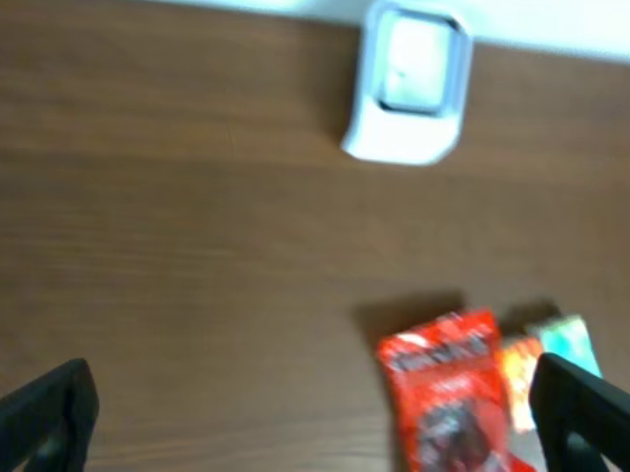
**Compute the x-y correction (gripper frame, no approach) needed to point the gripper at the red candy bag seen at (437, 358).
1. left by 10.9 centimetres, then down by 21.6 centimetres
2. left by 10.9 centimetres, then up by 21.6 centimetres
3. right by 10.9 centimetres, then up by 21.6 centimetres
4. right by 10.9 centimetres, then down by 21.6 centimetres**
4. right by 10.9 centimetres, then down by 21.6 centimetres

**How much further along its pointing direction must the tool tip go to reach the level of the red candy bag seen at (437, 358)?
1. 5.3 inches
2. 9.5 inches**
2. 9.5 inches

